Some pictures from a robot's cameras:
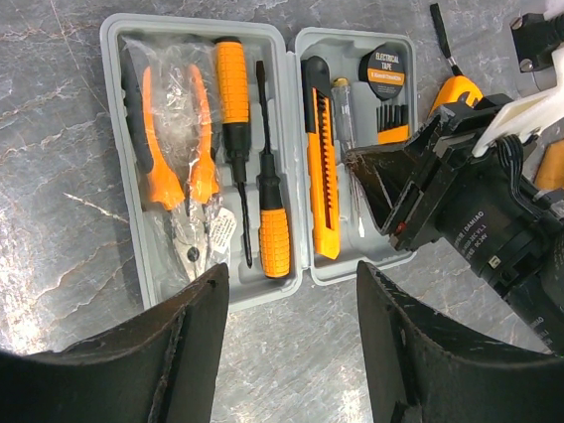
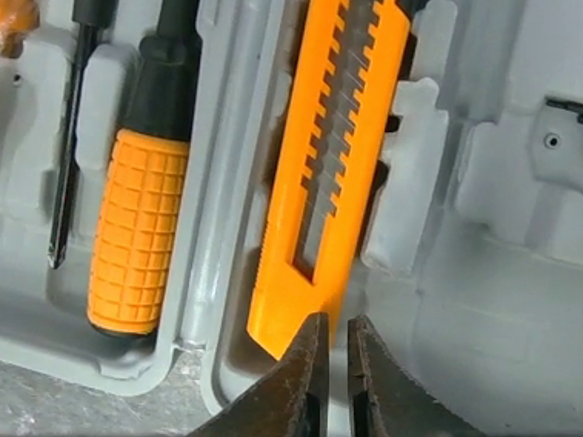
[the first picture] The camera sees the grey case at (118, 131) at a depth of 23.7 cm.
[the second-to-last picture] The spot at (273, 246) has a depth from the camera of 29.7 cm.
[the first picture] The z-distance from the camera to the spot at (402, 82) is 34.1 cm.
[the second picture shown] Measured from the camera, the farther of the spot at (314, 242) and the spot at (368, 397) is the spot at (314, 242).
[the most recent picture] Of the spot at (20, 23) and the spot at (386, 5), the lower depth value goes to the spot at (386, 5).
